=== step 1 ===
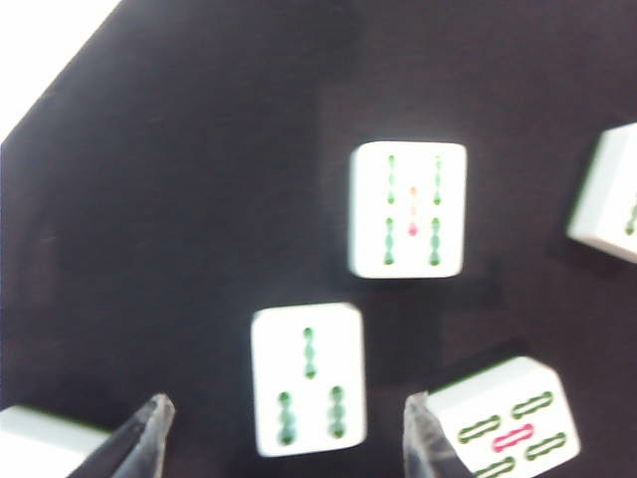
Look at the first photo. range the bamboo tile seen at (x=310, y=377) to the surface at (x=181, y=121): 97 mm
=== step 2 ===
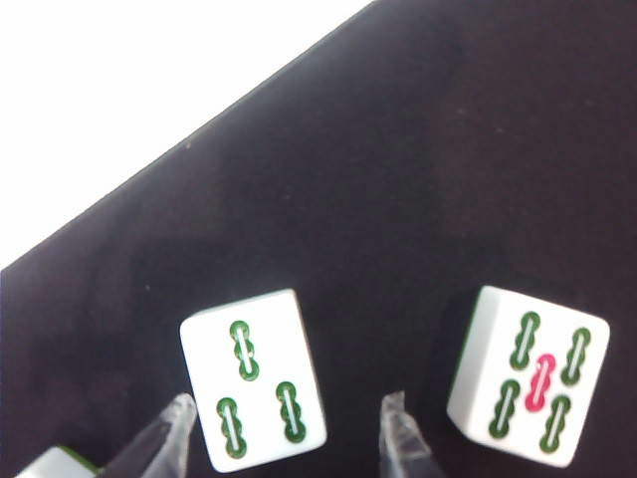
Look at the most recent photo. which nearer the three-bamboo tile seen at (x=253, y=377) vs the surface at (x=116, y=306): the three-bamboo tile seen at (x=253, y=377)
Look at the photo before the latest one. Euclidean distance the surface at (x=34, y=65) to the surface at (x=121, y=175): 47 mm
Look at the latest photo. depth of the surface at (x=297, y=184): 148 mm
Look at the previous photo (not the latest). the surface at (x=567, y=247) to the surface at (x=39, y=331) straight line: 194 mm
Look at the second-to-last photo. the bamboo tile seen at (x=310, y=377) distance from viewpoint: 143 mm
